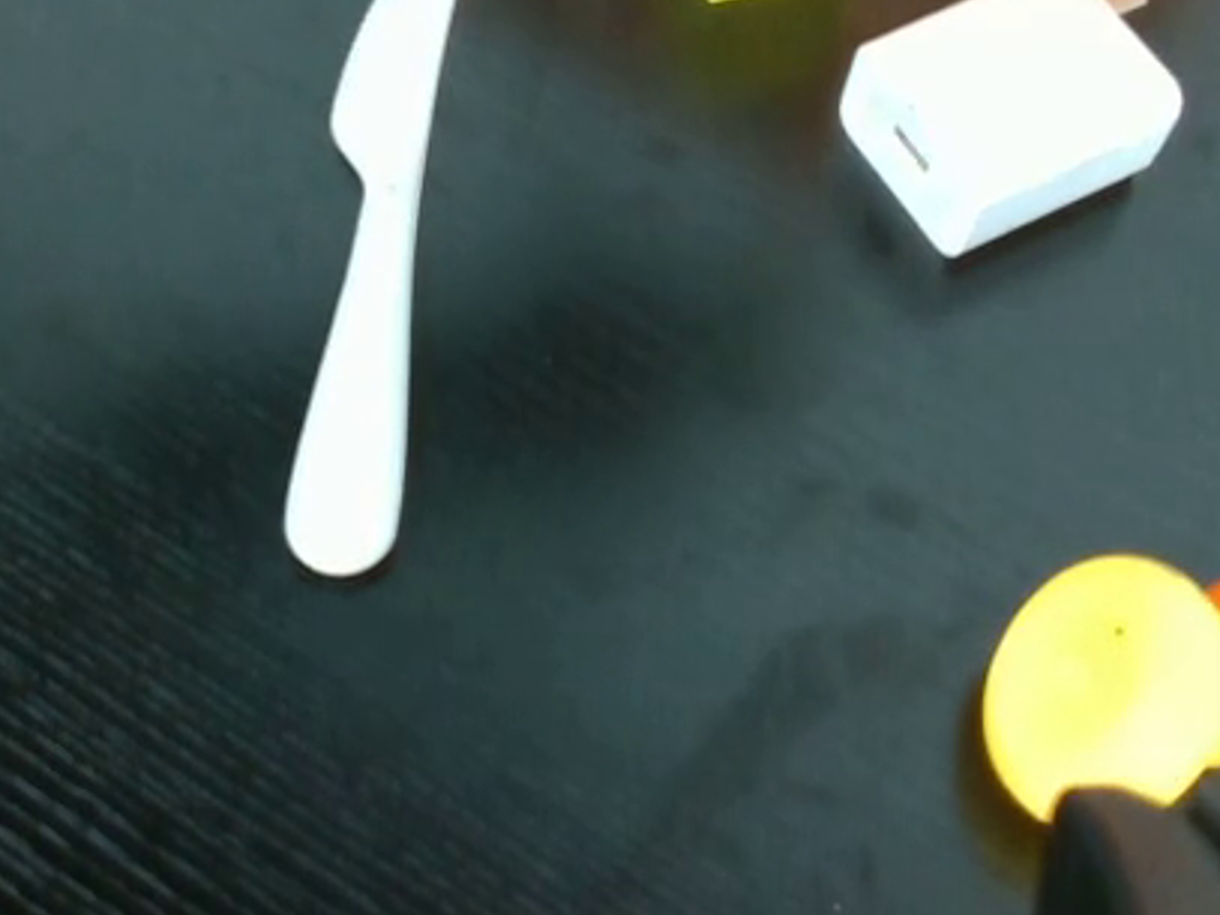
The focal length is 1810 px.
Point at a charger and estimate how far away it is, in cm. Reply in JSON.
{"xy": [1011, 106], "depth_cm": 39.4}
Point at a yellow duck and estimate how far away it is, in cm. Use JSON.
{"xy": [1137, 679], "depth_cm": 32.2}
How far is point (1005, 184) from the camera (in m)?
0.39
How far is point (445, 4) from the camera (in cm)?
43.8
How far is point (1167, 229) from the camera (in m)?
0.41
